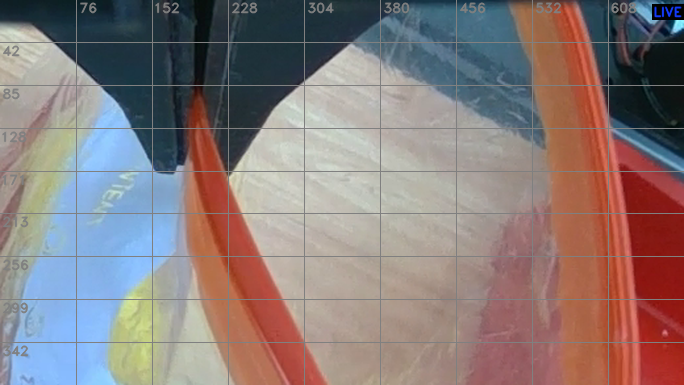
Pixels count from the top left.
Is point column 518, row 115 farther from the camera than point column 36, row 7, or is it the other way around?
point column 518, row 115
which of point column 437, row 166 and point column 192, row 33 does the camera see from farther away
point column 437, row 166
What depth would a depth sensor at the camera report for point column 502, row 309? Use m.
about 0.473 m
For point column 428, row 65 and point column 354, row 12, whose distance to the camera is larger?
point column 428, row 65
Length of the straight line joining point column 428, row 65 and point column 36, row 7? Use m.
about 0.490 m
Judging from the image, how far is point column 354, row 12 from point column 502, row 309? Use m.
about 0.406 m
